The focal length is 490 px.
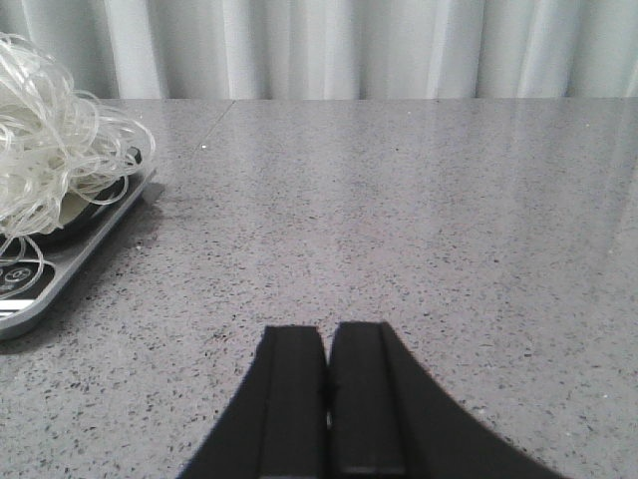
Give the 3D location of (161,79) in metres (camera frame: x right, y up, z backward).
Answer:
(-0.208, 0.201, -0.669)

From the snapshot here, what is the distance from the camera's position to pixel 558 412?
0.200 meters

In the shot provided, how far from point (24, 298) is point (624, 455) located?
0.263m

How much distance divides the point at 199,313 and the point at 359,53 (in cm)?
49.8

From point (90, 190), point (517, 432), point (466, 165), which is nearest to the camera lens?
point (517, 432)

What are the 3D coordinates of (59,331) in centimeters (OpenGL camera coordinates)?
(-12.8, -5.2, -24.7)

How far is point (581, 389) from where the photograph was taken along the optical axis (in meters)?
0.211

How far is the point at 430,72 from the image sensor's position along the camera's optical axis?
66.8 centimetres

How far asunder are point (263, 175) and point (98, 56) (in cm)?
41.4

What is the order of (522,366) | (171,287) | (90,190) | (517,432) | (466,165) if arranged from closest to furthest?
(517,432) → (522,366) → (171,287) → (90,190) → (466,165)

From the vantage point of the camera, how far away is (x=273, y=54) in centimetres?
66.8

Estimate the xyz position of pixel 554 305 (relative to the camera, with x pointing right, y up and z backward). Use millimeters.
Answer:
(127, -41, -263)

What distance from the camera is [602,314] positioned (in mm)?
255

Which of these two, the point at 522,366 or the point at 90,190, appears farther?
the point at 90,190

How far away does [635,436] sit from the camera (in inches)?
7.45

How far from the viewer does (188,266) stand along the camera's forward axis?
29.9 centimetres

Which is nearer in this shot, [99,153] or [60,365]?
[60,365]

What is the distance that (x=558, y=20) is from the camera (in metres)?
0.625

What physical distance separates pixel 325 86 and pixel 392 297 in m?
0.465

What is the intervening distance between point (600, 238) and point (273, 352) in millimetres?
304

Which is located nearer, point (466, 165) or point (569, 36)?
point (466, 165)

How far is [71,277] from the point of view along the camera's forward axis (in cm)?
28.7

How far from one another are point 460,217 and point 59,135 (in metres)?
0.265
